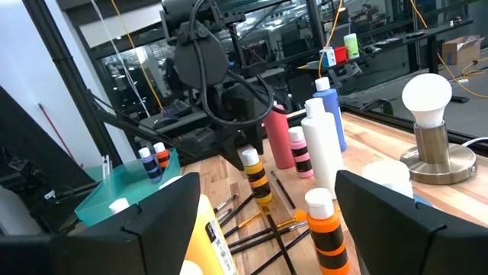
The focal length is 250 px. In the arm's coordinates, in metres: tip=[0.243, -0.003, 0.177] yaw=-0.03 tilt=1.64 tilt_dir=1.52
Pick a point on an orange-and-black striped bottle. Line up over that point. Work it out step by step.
Orange-and-black striped bottle: pixel (322, 215)
Spot straight below the gripper: below the image
Offset right in the image ~ 0.031 m
Offset up in the image ~ 0.117 m
Image right, in the arm's axes = (cos(yaw), sin(yaw)) = (cos(-0.03), sin(-0.03)) = (1.000, -0.030)
Image up, in the arm's axes = (-sin(yaw), cos(yaw)) = (0.030, 1.000)
Move = offset right * image right + offset up * image up = 0.031 * (1.000, -0.030) + 0.117 * (0.030, 1.000) = (0.035, 0.116) m
New position = tip + move = (0.243, -0.003) + (0.035, 0.116) = (0.278, 0.113) m
Distance to move = sqrt(0.035**2 + 0.116**2) = 0.121 m
Already lined up (within 0.02 m)? 0.121 >= 0.02, so no
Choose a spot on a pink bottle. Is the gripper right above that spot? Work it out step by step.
Pink bottle: pixel (297, 146)
Spot straight below the gripper: below the image
Offset right in the image ~ 0.047 m
Offset up in the image ~ 0.347 m
Image right, in the arm's axes = (cos(yaw), sin(yaw)) = (cos(-0.03), sin(-0.03)) = (1.000, -0.030)
Image up, in the arm's axes = (-sin(yaw), cos(yaw)) = (0.030, 1.000)
Move = offset right * image right + offset up * image up = 0.047 * (1.000, -0.030) + 0.347 * (0.030, 1.000) = (0.057, 0.346) m
New position = tip + move = (0.243, -0.003) + (0.057, 0.346) = (0.300, 0.343) m
Distance to move = sqrt(0.057**2 + 0.346**2) = 0.351 m
Lined up (within 0.02 m)? 0.351 >= 0.02, so no
